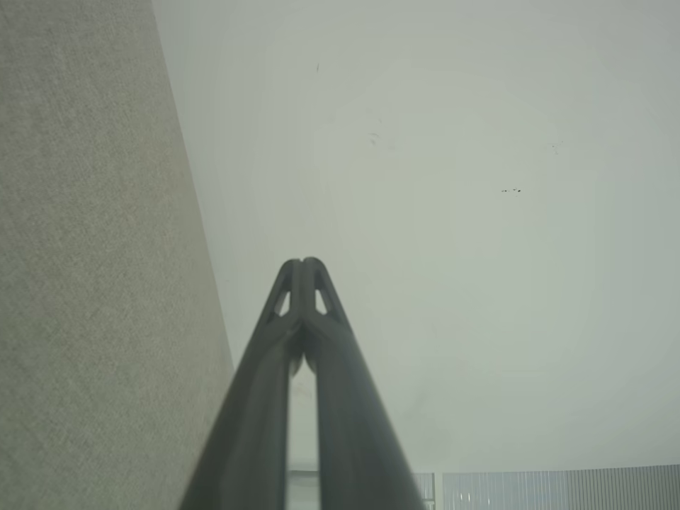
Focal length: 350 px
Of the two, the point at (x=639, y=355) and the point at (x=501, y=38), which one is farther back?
the point at (x=639, y=355)
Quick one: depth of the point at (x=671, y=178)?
643mm
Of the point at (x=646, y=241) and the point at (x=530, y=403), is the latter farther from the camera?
yes
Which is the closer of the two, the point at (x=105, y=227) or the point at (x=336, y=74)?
the point at (x=105, y=227)
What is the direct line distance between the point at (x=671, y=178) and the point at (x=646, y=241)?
141mm
